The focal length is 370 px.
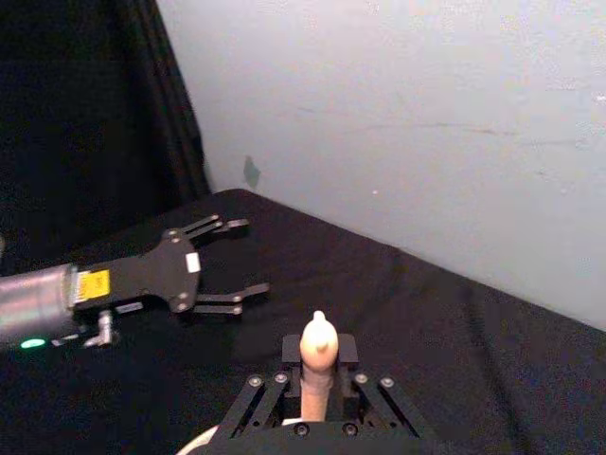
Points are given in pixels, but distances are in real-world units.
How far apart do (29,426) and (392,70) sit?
51.2 centimetres

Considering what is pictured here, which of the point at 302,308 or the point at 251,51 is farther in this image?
the point at 251,51

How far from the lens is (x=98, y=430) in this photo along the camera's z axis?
33.2 centimetres

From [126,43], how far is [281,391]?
874mm

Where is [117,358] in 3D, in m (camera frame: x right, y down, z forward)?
(-0.203, 0.145, 0.411)

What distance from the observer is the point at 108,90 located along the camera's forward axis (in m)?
0.791

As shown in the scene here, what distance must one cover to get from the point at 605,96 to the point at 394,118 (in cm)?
20.1

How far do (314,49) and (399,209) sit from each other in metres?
0.239

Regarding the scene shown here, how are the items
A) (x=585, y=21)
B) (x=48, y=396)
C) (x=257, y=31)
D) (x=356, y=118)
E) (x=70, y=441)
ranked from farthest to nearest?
1. (x=257, y=31)
2. (x=356, y=118)
3. (x=48, y=396)
4. (x=70, y=441)
5. (x=585, y=21)

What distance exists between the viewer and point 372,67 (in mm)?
432

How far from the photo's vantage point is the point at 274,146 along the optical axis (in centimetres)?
66.4

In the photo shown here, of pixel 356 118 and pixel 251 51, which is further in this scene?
pixel 251 51

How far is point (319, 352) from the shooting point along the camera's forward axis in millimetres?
144

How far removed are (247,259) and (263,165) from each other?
231mm

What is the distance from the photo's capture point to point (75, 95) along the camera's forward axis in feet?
2.482

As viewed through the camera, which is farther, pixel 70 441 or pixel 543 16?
pixel 70 441

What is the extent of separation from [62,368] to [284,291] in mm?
263

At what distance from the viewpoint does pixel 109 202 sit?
85.6 centimetres

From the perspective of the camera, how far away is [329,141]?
1.790 ft

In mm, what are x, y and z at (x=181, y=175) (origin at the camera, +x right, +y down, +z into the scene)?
(-288, -125, 899)

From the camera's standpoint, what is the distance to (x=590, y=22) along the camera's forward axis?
0.883 feet

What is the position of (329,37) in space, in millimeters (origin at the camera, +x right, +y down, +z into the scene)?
(35, -238, 464)

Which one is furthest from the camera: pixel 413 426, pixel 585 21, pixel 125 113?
pixel 125 113
